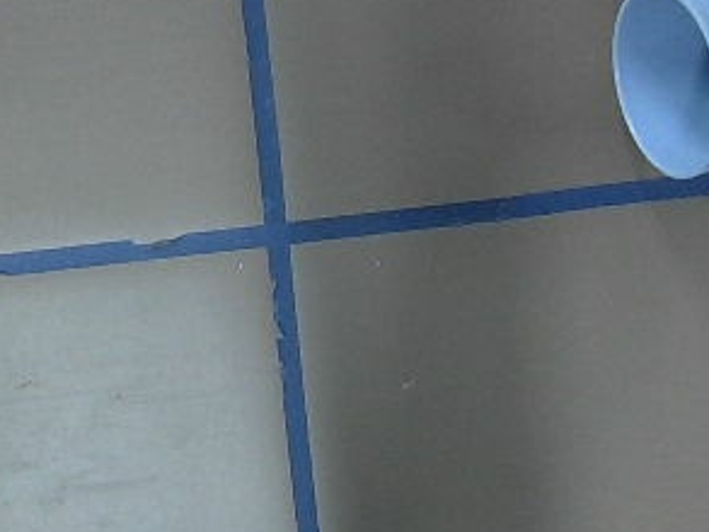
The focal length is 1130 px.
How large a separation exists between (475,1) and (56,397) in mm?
254

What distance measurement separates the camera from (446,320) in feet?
1.673

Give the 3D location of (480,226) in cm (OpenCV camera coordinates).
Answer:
(5.5, -1.7, 50.8)

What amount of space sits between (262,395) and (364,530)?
78 millimetres

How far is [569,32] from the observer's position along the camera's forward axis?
50.5 centimetres

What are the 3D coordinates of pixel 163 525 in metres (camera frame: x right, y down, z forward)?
(-0.087, 0.119, 0.508)

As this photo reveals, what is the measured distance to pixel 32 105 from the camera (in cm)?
49.2

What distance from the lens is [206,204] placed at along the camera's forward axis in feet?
1.639

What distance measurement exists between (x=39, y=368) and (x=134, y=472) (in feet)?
0.209

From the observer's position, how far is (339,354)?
508 millimetres

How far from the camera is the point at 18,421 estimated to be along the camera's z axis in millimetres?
500

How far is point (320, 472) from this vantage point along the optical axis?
1.676 feet

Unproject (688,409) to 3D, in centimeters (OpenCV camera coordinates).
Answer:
(15.0, 6.5, 52.0)

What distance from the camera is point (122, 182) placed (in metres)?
0.496

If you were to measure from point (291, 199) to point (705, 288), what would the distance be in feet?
0.616

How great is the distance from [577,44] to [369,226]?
118 mm

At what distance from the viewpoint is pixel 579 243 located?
1.679 ft

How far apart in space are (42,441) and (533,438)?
22.3 cm
